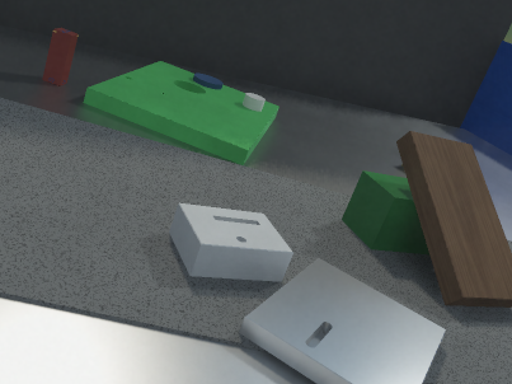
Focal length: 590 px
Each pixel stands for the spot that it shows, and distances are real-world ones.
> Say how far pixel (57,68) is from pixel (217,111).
approx. 16.4 centimetres
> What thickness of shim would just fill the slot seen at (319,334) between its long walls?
approx. 0.6 centimetres
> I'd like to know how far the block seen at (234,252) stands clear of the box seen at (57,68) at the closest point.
approx. 26.5 centimetres
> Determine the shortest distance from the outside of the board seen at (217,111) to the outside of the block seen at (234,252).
approx. 14.7 centimetres
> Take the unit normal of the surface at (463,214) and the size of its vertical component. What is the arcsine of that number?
approx. 56°
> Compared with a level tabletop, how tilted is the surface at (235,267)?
approx. 90°
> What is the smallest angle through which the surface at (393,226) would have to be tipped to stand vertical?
approx. 0°
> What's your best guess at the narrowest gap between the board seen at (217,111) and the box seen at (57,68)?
approx. 3.4 centimetres
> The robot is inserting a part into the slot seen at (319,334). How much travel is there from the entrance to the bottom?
approx. 0.7 centimetres
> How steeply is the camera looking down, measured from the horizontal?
approx. 21°
